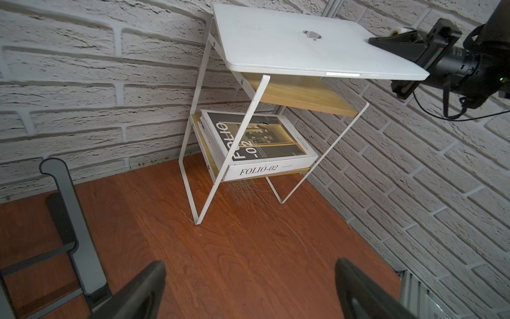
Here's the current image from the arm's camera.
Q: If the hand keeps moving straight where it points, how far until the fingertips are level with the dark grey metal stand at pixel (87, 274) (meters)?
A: 0.115 m
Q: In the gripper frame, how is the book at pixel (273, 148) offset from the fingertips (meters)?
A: right by 0.052 m, then down by 0.071 m, then forward by 0.321 m
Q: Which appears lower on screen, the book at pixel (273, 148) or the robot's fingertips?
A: the robot's fingertips
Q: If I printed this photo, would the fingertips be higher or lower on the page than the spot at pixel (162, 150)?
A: lower
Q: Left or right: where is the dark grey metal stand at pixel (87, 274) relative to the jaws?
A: left
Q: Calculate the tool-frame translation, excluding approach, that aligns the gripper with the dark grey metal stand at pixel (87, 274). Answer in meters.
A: left by 0.258 m, then down by 0.184 m
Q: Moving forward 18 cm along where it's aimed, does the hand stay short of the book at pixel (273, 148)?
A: yep
